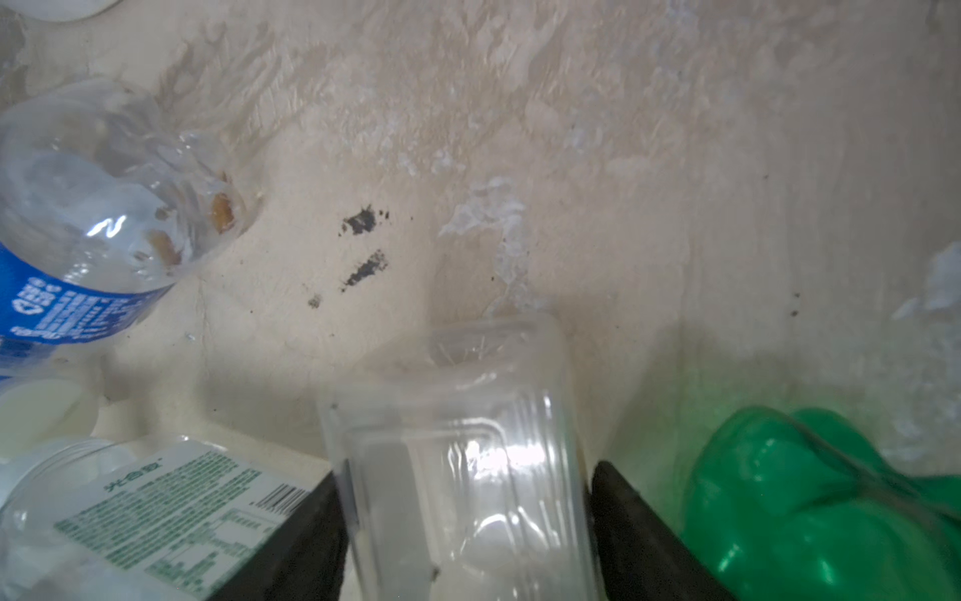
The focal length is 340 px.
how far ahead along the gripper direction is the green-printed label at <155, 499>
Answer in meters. Approx. 0.020 m.
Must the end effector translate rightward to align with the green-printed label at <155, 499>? No.
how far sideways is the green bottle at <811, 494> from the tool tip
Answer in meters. Right by 0.069 m.
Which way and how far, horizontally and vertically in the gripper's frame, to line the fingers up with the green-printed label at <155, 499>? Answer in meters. Left by 0.123 m / down by 0.034 m.
